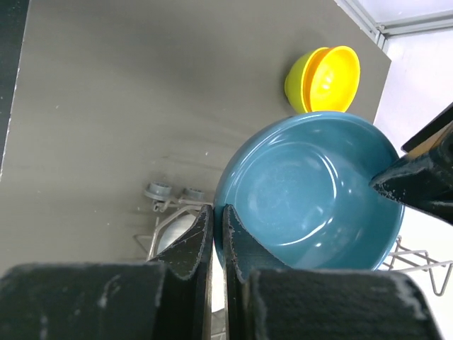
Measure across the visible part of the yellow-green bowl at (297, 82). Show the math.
Physical size ≈ 8.5 cm
Edges: (294, 109), (308, 52)
Size in pixels = √((308 − 294)² + (109 − 52)²) = 59 px
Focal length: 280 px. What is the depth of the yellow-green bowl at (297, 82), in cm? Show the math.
Depth = focal length × physical size ÷ size in pixels = 280 × 8.5 ÷ 59 = 40.3 cm
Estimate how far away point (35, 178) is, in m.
0.28
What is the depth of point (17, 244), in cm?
28.0
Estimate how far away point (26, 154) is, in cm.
26.8
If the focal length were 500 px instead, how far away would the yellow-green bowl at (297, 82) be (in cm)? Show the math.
Depth = focal length × physical size ÷ size in pixels = 500 × 8.5 ÷ 59 = 72.0 cm
